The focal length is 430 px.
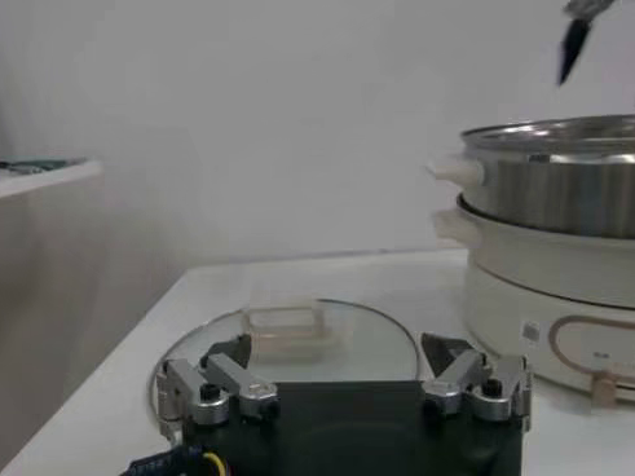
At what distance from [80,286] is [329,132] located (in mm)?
573

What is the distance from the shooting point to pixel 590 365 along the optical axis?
0.34 m

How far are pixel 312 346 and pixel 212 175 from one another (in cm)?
42.9

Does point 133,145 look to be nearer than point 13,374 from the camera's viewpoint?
Yes

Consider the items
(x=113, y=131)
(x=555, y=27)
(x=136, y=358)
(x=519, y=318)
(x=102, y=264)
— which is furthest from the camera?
(x=102, y=264)

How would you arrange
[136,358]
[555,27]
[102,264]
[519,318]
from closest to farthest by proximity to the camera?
[519,318], [136,358], [555,27], [102,264]

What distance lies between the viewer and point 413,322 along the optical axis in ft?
1.71

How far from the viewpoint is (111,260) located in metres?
0.82

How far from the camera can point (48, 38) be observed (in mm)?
717

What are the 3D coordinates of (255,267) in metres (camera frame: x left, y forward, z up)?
(0.112, 0.762, -0.052)

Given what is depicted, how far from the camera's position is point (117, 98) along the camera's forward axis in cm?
73.7

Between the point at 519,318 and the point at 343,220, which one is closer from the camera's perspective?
the point at 519,318

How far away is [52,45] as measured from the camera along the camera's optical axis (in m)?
0.72

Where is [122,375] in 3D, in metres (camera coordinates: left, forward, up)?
(0.215, 0.462, -0.151)

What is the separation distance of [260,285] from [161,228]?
252 mm

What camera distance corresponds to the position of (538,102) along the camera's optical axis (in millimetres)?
692

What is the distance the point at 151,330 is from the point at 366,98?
0.49 m

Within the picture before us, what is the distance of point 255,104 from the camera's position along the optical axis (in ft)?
2.37

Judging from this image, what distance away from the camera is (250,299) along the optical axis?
2.076 ft

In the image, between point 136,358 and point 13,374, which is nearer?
point 136,358

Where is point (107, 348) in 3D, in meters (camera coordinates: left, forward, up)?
(0.435, 0.872, -0.229)

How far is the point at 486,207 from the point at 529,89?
40.2cm

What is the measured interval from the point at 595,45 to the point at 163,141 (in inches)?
28.53
